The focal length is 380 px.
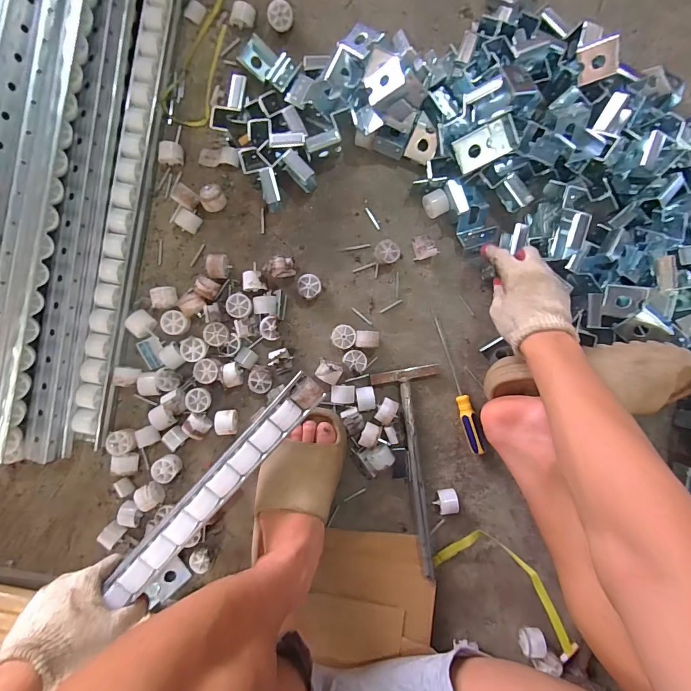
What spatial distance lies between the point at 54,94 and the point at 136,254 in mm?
201

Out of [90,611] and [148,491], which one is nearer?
[90,611]

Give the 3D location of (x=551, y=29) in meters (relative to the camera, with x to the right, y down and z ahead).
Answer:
(0.291, -0.446, 0.531)

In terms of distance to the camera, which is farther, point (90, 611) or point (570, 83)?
point (570, 83)

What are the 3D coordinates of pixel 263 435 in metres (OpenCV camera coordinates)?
(-0.101, 0.111, 0.462)

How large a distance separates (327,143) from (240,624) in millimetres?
559

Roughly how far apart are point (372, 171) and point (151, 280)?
0.376m

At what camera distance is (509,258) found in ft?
1.561

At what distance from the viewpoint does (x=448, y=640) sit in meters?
0.561

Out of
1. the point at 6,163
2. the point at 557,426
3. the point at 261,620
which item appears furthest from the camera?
the point at 6,163

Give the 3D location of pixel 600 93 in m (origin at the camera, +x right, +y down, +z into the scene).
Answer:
(0.367, -0.363, 0.541)

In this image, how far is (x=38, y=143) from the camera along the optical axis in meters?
0.452

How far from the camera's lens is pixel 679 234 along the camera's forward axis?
0.501m

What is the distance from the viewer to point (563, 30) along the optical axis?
52.7 cm

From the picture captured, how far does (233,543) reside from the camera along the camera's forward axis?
57.1 centimetres

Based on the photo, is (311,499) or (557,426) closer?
(557,426)

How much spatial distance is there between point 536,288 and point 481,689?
477mm

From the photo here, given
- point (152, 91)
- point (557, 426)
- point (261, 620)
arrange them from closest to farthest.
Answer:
1. point (261, 620)
2. point (557, 426)
3. point (152, 91)

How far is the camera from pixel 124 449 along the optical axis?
21.41 inches

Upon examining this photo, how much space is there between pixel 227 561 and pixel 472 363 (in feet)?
1.551

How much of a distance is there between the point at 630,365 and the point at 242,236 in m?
0.548

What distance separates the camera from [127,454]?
55.4cm

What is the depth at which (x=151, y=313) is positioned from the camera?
56.5 cm
